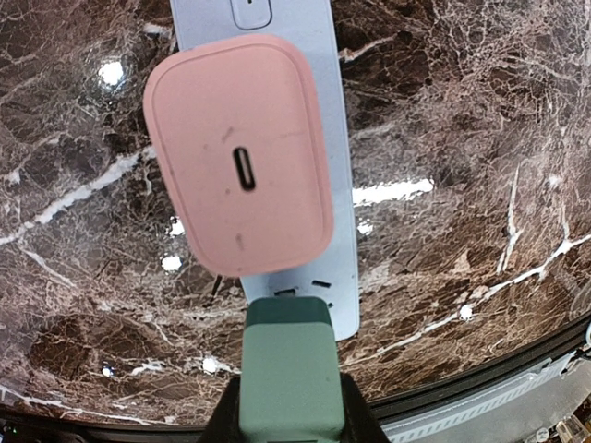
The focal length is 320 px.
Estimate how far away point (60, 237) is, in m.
0.126
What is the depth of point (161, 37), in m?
0.094
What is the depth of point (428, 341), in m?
0.190
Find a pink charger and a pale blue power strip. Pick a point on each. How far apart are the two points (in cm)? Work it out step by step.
Pink charger: pixel (233, 111), depth: about 4.6 cm
Pale blue power strip: pixel (302, 22), depth: about 7.5 cm
Difference in the image plane: about 3.9 cm
Depth difference = 7.5 - 4.6 = 2.9 cm
Distance = sqrt(difference in the image plane^2 + depth difference^2) = sqrt(3.9^2 + 2.9^2) = 4.9 cm
